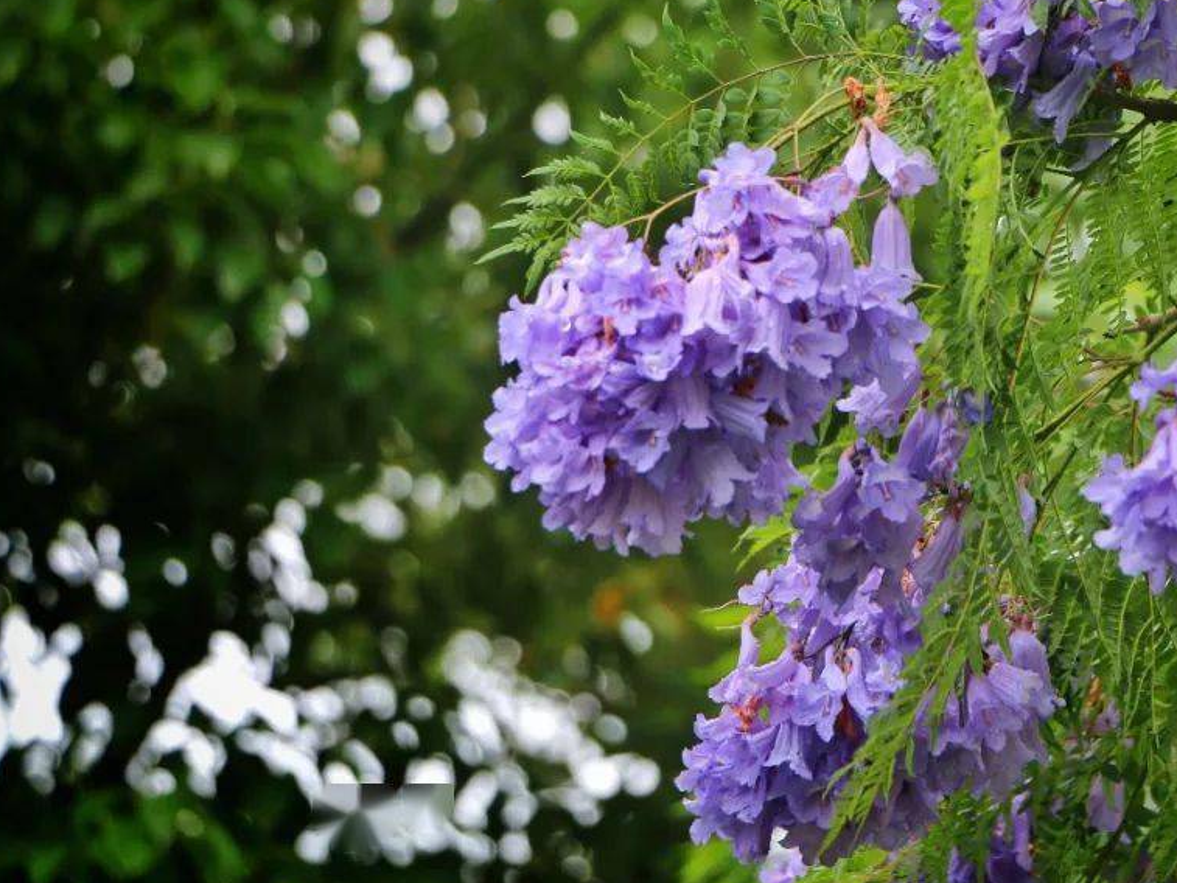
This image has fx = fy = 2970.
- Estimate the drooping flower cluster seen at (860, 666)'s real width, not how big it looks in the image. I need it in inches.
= 5.3
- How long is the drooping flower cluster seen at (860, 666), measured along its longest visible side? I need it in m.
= 0.194
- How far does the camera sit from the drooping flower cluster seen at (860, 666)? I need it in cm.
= 125.9
